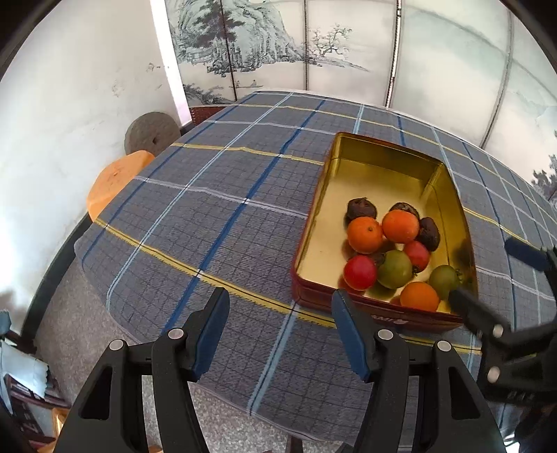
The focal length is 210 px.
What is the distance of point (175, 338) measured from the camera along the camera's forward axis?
0.07 metres

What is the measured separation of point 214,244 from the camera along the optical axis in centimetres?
23.0

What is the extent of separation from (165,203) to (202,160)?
0.10m

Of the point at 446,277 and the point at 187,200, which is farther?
the point at 187,200

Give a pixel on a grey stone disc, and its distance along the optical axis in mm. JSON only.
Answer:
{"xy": [151, 130], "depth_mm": 1174}

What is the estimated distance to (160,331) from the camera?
172 mm

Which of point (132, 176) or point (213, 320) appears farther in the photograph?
point (132, 176)

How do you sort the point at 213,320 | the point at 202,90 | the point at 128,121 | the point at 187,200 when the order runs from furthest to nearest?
the point at 202,90 → the point at 128,121 → the point at 187,200 → the point at 213,320

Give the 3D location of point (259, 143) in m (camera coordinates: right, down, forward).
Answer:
(-0.034, -0.161, 0.349)

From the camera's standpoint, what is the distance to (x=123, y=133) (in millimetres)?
1055

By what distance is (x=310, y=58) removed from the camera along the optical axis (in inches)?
32.05

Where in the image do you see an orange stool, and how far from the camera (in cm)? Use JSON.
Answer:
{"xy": [115, 177], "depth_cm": 62.6}

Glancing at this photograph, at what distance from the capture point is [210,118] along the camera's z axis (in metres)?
0.44

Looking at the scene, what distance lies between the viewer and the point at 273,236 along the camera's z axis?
0.23 metres

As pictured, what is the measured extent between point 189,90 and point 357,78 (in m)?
1.21

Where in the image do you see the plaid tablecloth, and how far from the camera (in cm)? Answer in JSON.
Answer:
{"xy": [208, 208], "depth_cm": 26.3}

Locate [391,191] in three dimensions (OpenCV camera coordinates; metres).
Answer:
(0.157, -0.063, 0.266)

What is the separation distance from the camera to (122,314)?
180 millimetres

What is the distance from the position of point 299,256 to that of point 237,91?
1.40 m

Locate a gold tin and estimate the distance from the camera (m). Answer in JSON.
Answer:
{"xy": [376, 156], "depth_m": 0.282}

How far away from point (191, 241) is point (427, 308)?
0.25 metres

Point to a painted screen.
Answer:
[278, 45]
